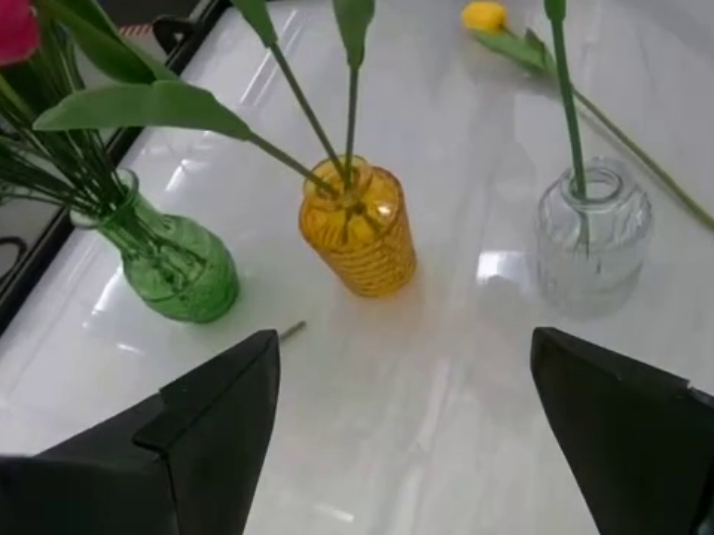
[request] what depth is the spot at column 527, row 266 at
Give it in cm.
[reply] 35.2
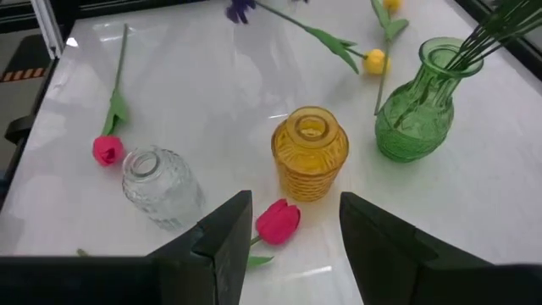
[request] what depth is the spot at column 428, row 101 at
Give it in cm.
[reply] 25.3
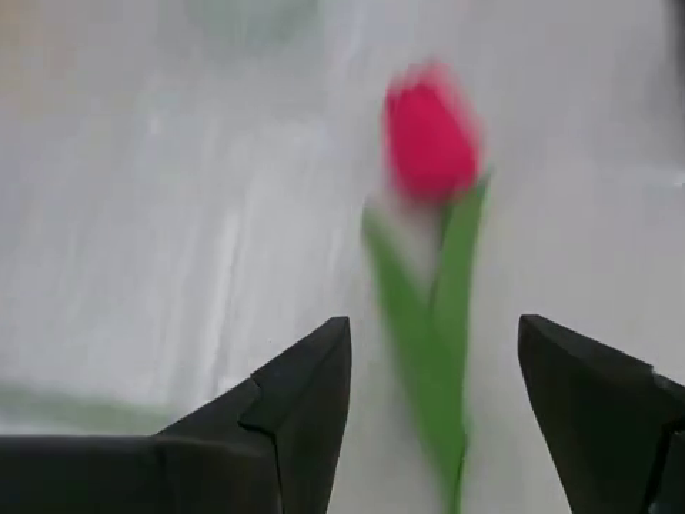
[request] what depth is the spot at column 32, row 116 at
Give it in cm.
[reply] 20.8
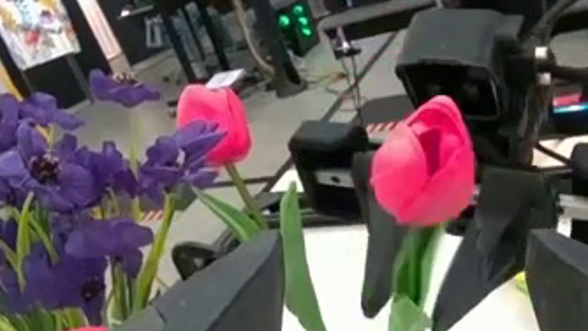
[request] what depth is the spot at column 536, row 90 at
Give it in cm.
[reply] 27.2
